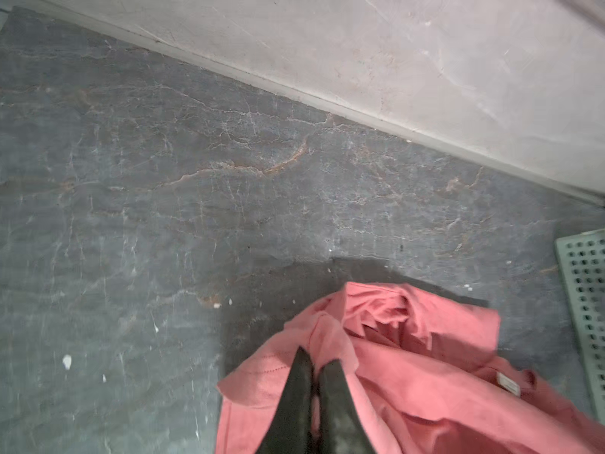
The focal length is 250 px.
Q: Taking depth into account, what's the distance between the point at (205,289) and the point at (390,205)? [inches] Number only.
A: 10.6
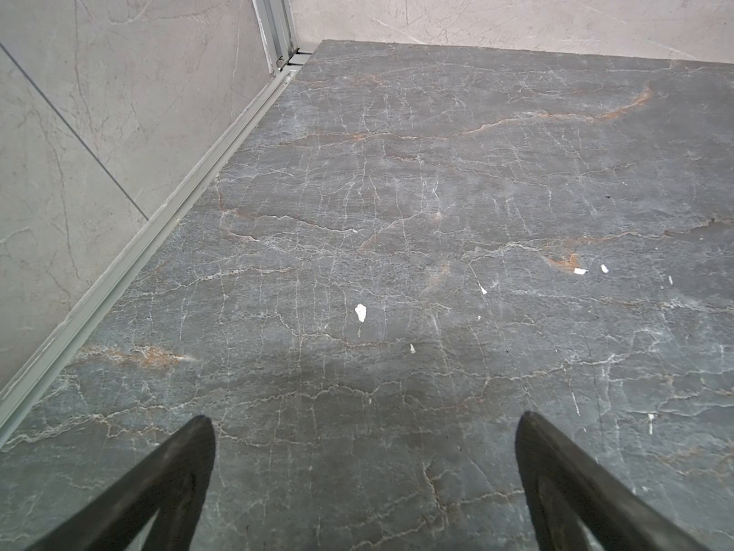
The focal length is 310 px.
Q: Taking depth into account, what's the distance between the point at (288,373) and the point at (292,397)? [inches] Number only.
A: 0.5
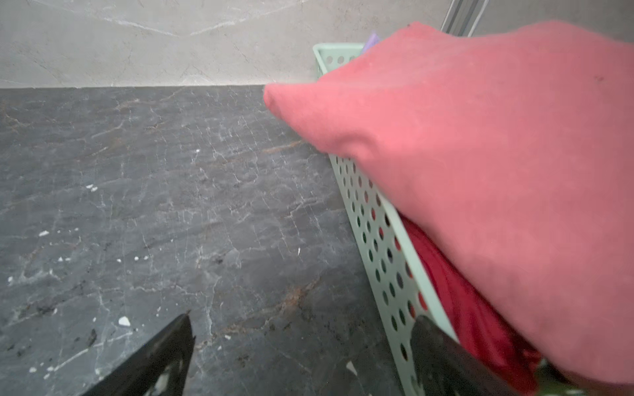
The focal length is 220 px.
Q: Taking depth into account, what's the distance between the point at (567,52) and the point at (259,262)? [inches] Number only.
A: 9.2
